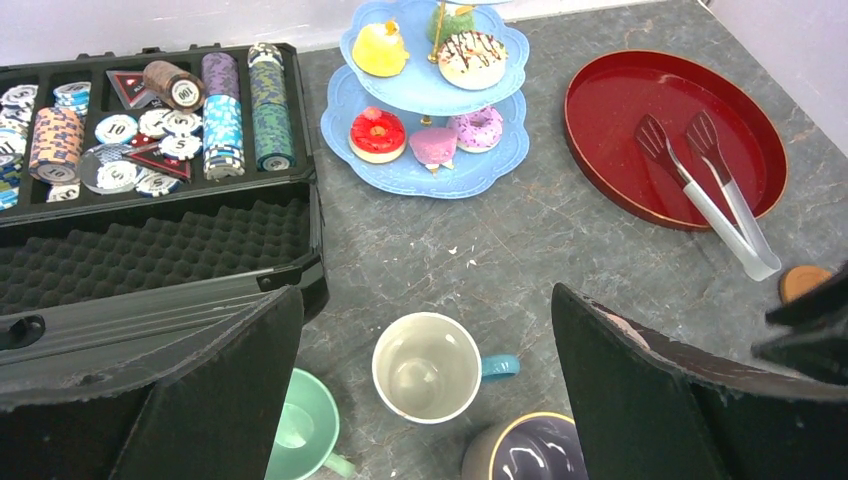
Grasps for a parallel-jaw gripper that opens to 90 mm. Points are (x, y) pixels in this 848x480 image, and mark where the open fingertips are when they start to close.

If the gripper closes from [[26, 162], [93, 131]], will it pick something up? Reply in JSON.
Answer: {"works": true}

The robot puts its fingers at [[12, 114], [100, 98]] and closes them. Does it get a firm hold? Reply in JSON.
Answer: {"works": false, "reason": "misses"}

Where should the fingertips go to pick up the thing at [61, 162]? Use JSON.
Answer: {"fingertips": [[28, 147], [92, 140]]}

